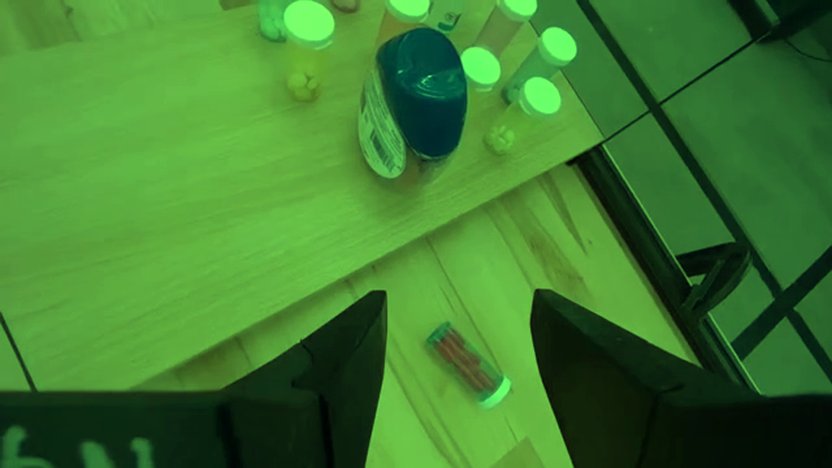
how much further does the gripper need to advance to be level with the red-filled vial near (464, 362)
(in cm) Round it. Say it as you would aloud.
Fifteen centimetres.
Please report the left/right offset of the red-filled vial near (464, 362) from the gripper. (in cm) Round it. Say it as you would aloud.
Two centimetres to the right.
